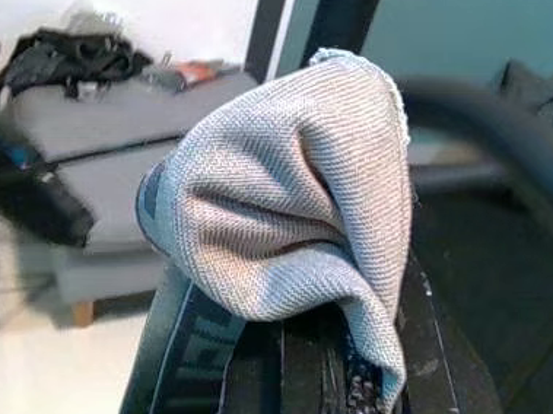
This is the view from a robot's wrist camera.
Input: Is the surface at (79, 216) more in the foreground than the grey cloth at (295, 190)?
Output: No.
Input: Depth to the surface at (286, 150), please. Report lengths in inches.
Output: 2.8 inches.
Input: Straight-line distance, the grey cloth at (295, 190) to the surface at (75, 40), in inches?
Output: 45.1 inches.
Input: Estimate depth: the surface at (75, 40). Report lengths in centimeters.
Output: 110.7 centimeters.
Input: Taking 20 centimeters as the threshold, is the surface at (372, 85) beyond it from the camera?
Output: No.
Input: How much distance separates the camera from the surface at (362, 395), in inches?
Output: 2.8 inches.
